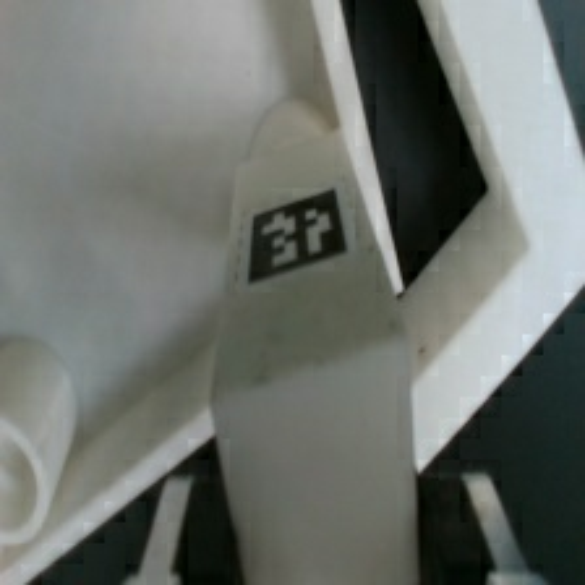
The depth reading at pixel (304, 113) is 14.1 centimetres.
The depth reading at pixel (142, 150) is 14.5 centimetres.
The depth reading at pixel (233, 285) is 7.5 centimetres.
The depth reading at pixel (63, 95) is 13.9 centimetres.
